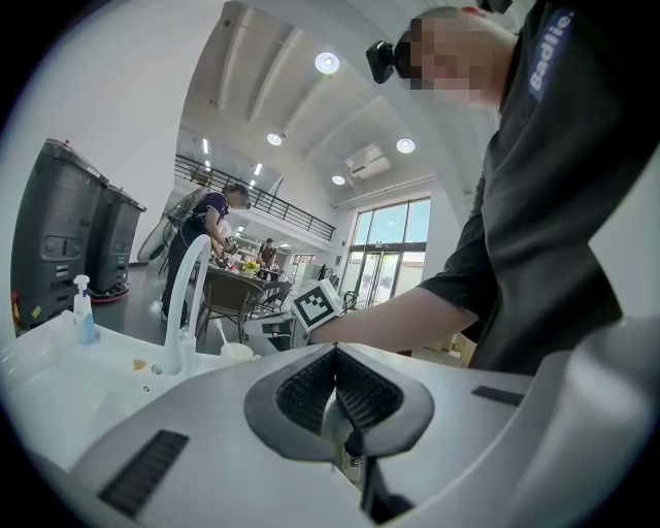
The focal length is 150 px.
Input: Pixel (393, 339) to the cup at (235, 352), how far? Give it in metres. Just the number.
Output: 0.4
